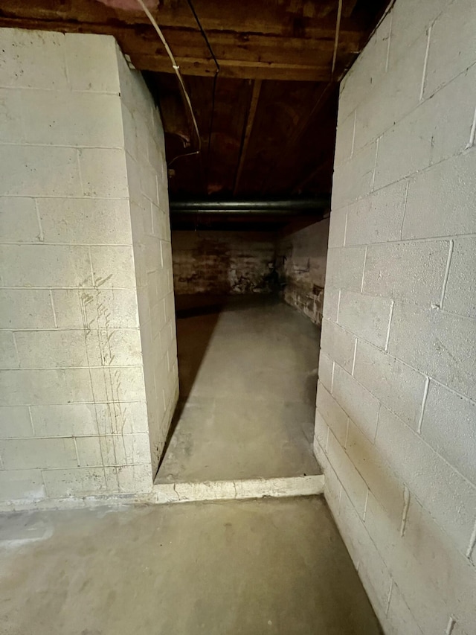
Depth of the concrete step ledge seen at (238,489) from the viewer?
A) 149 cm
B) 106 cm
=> A
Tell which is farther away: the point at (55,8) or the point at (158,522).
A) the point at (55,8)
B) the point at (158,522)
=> B
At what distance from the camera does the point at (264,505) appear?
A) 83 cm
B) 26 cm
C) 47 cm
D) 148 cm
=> D
